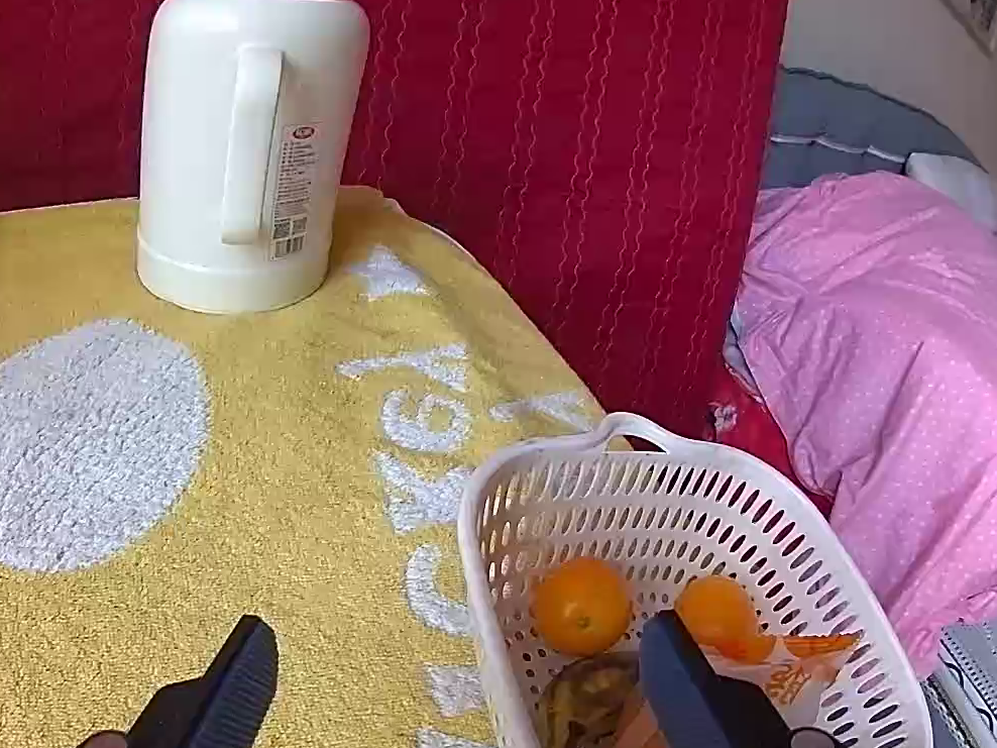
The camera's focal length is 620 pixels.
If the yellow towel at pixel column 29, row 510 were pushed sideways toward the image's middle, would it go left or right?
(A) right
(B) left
(A) right
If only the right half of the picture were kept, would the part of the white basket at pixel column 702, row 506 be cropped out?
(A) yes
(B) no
(B) no
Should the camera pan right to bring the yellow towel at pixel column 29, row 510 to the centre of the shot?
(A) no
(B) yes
(A) no
